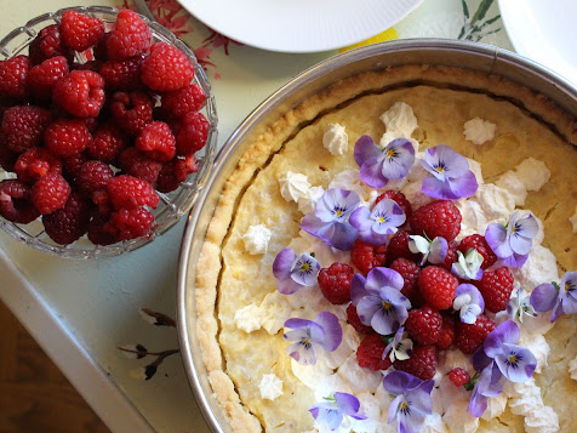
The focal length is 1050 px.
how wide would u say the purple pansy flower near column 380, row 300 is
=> Around 3.3 cm
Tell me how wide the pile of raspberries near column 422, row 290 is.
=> Around 10.6 cm
